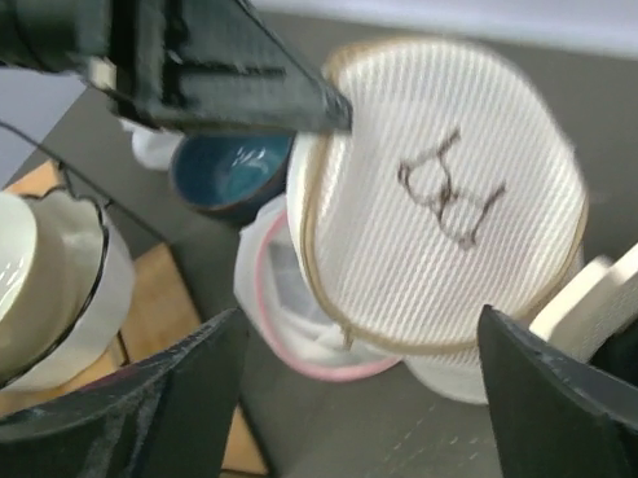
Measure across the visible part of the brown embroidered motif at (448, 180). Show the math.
Real span ≈ 4.8 cm
Edges: (425, 152), (482, 222)
Apparent span = sqrt((482 - 425)^2 + (222 - 152)^2) = 90 px
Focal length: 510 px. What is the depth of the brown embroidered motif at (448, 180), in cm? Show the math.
Depth = focal length * real span / apparent span = 510 * 4.8 / 90 = 27.2 cm
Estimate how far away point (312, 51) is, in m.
0.670
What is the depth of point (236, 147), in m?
0.583
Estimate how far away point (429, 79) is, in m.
0.244
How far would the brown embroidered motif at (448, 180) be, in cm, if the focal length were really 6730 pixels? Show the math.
Depth = focal length * real span / apparent span = 6730 * 4.8 / 90 = 358.9 cm
